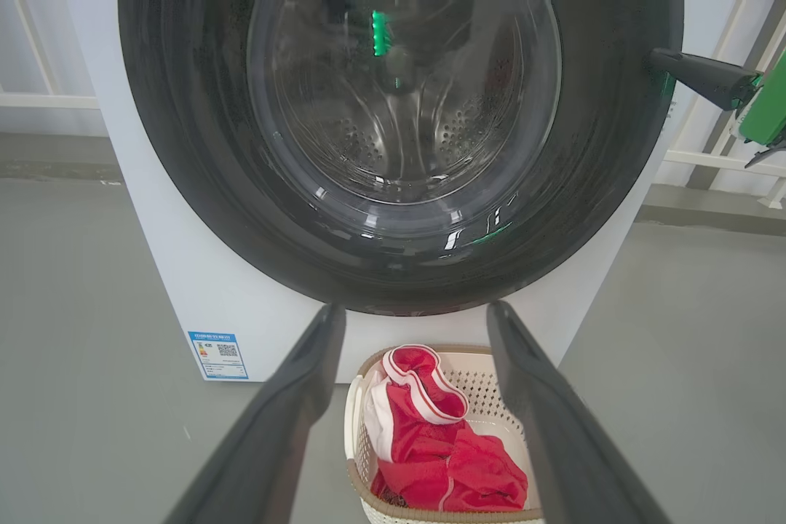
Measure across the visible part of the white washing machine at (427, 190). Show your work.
Real size: about 57.9 cm
Edge pixels: (129, 190), (646, 190)
Size in pixels = 646 - 129 = 517 px
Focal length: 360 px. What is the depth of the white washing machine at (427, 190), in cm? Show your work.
Depth = focal length * real size / size in pixels = 360 * 57.9 / 517 = 40.3 cm
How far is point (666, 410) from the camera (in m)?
0.618
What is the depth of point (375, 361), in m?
0.490
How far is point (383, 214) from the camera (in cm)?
44.7
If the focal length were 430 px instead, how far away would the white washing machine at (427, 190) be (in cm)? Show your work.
Depth = focal length * real size / size in pixels = 430 * 57.9 / 517 = 48.2 cm
